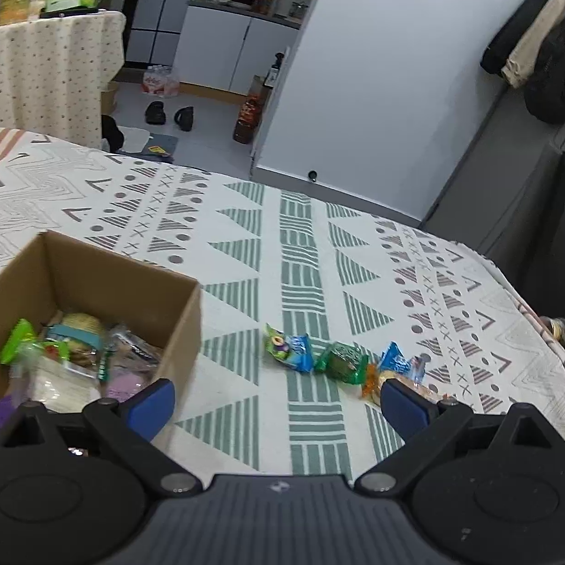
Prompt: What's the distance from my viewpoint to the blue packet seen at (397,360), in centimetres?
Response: 34.8

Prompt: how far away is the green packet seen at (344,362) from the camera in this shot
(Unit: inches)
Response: 12.7

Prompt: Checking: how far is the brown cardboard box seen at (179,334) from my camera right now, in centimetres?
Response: 19.9

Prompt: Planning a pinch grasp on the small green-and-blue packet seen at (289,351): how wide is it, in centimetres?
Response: 3.0

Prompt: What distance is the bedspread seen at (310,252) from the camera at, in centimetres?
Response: 47.2

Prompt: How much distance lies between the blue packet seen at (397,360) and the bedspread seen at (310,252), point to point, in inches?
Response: 7.8

